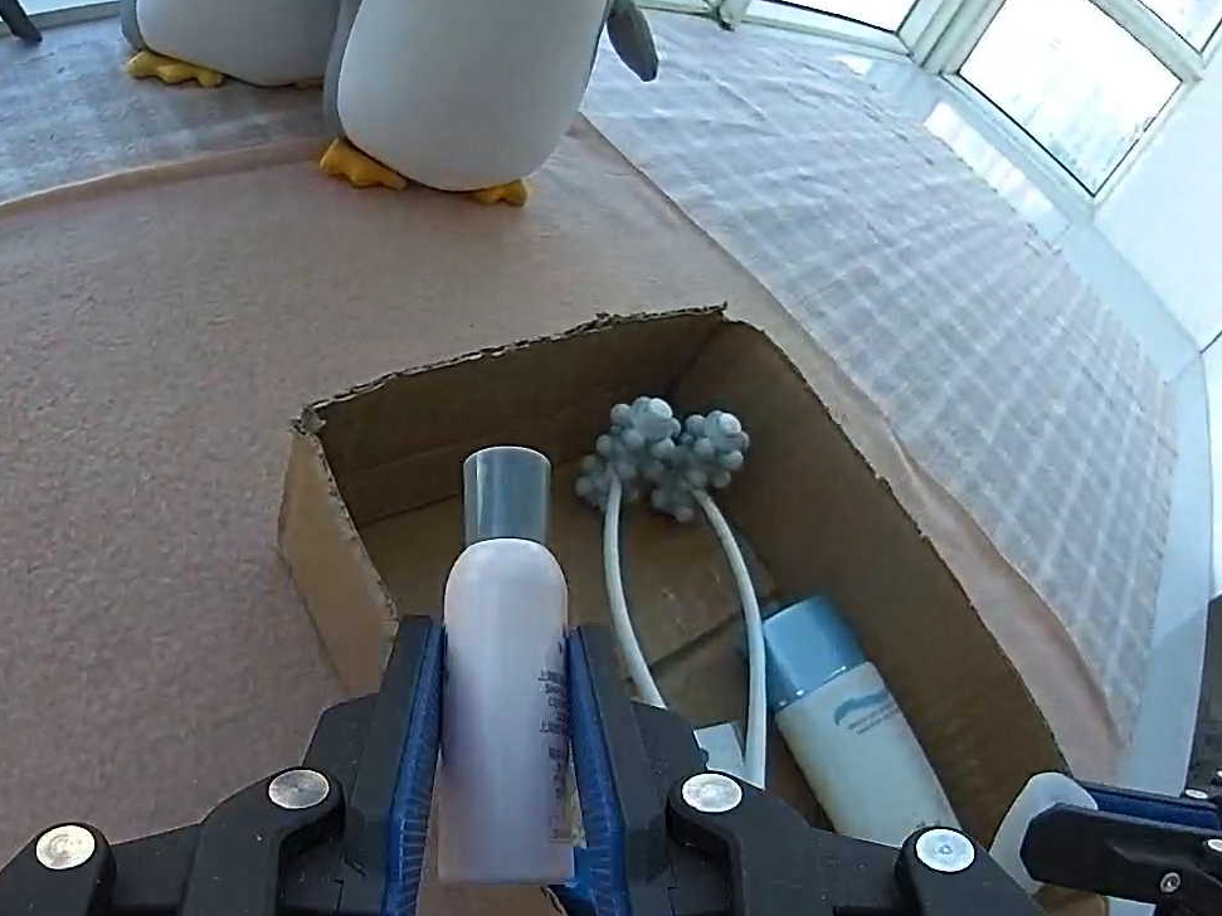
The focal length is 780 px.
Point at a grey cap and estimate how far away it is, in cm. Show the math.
Pixel: (502, 478)
Endpoints: (507, 447), (507, 537)
Size in pixels = 537 - 447 = 90 px
Real size ≈ 1.5 cm
Distance = focal length × real size / size in pixels = 780 × 1.5 / 90 = 13.0 cm
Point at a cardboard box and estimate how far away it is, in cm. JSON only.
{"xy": [803, 467], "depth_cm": 26.0}
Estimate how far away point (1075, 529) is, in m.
0.402
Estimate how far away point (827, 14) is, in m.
1.005
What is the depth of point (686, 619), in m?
0.250
